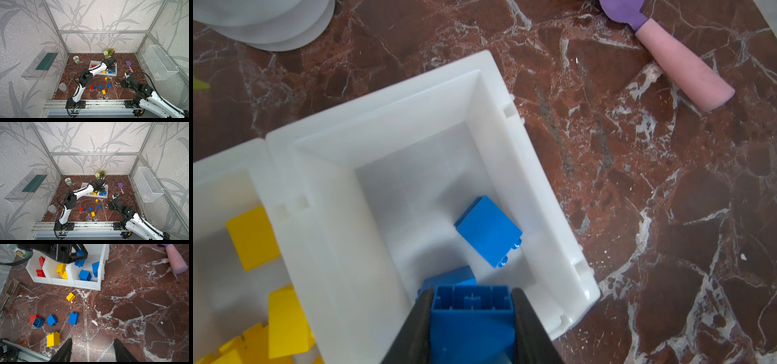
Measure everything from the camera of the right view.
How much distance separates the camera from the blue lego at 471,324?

3.3 inches

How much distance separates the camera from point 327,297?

3.9 inches

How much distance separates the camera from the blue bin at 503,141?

5.2 inches

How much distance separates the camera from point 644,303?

8.6 inches

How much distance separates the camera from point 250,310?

6.1 inches

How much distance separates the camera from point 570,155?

8.6 inches

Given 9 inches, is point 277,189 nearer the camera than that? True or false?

True

